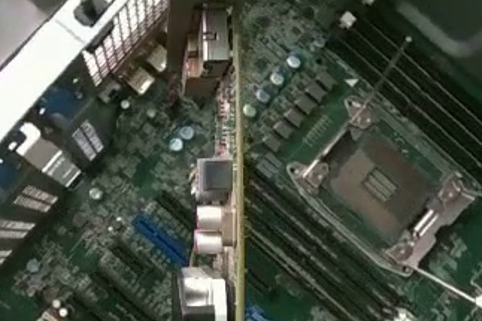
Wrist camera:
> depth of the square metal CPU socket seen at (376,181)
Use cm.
about 36.9 centimeters
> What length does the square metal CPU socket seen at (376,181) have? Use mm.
about 67 millimeters
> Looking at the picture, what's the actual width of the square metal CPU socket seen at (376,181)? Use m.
about 0.047 meters
